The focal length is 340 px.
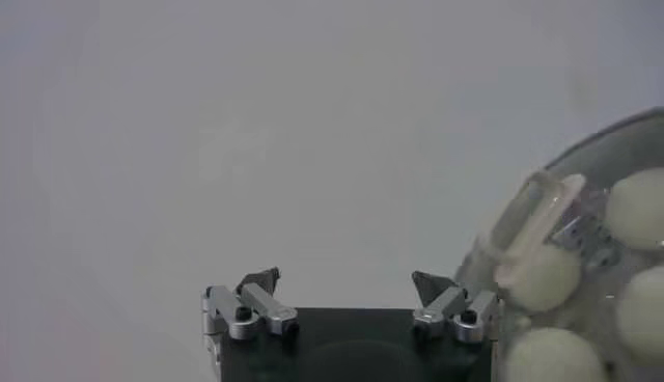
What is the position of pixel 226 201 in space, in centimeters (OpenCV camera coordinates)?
(-17.4, 1.5, 55.6)

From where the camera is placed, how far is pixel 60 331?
567mm

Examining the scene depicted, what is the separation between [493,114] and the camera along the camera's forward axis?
54.2cm

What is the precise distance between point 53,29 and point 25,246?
36.3 centimetres

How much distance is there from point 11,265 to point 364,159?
2.009 feet

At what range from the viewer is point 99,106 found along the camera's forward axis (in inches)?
22.06

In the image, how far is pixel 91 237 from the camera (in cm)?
56.3

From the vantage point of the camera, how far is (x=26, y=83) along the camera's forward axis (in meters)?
0.562

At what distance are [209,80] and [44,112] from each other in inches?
11.15

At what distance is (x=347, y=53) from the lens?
1.797 ft

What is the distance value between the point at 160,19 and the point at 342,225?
45.2 centimetres

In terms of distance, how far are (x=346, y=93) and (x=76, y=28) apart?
0.461m

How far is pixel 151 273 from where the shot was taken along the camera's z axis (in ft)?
1.844

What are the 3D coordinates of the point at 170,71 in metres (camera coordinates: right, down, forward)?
(-0.268, -0.199, 0.557)

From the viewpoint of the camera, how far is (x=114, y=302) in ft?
1.852

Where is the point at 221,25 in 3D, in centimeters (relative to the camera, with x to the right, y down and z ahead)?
(-18.3, -27.2, 55.3)

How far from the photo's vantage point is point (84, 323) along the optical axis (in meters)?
0.566

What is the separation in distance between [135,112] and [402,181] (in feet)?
1.480
